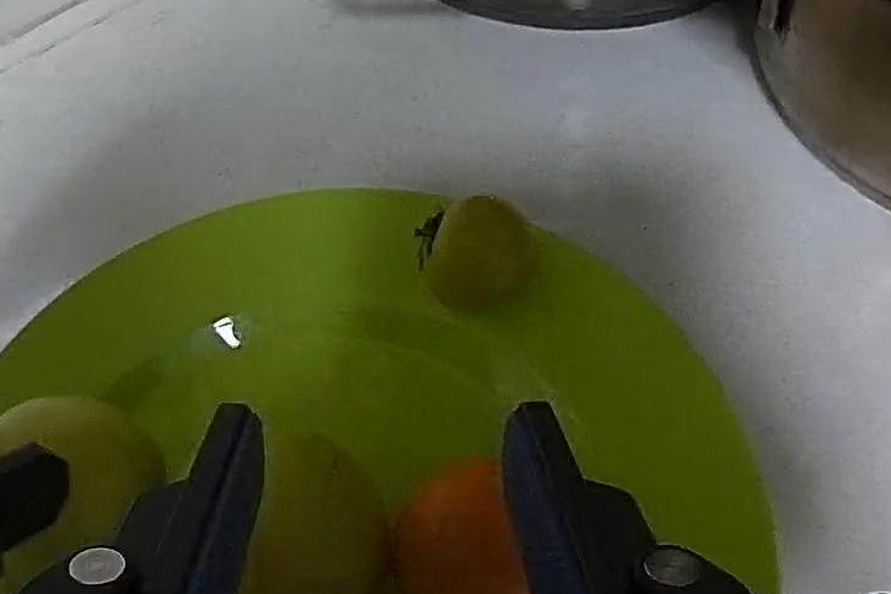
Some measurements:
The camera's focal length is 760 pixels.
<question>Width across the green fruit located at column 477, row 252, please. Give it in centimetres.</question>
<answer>3.1</answer>
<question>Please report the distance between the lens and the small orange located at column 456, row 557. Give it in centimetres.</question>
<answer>13.3</answer>
